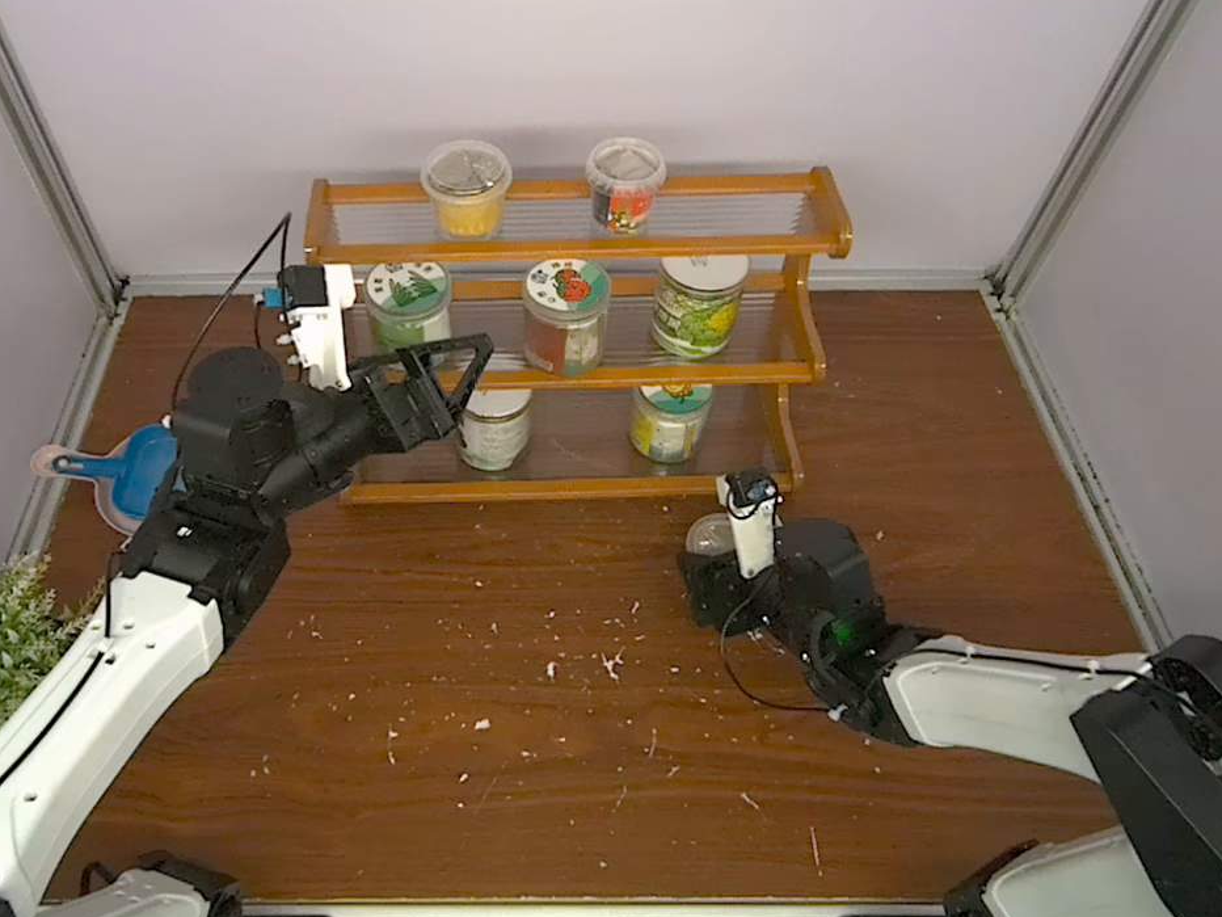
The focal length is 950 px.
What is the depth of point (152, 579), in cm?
55.3
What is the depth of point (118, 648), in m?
0.51
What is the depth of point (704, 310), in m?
0.90
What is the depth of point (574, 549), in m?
1.00
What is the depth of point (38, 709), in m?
0.48
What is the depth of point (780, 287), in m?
1.02
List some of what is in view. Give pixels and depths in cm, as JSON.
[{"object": "yellow seed cup", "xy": [466, 179], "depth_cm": 83.7}, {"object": "red seed cup", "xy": [624, 172], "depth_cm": 84.1}, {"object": "strawberry lid seed jar", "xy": [567, 298], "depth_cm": 88.8}, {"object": "teal-lid jar", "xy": [668, 424], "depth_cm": 99.4}]
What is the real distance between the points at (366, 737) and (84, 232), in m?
0.72
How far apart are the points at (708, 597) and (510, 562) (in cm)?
22.6
